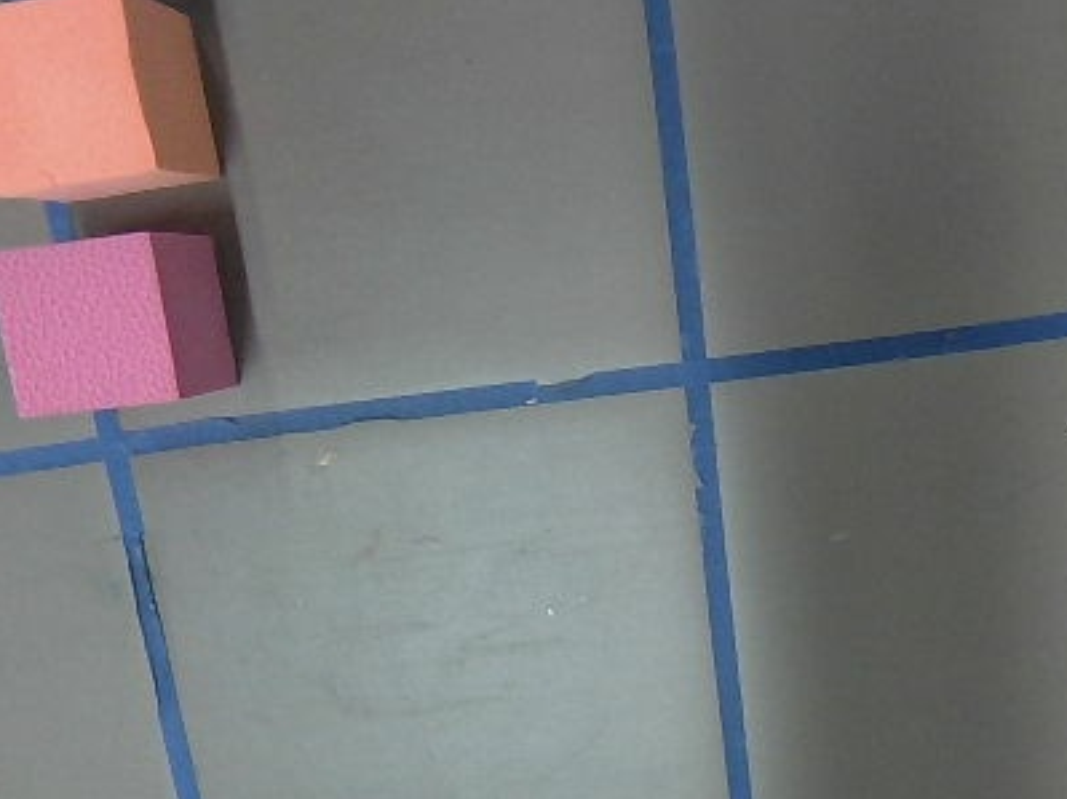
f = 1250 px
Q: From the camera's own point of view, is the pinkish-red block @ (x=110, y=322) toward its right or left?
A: Left
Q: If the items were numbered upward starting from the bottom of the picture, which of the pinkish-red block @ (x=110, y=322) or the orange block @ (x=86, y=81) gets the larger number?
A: The orange block
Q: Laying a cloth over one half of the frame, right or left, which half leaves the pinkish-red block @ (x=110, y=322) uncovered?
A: Right
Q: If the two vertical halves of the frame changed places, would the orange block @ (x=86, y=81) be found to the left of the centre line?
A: No
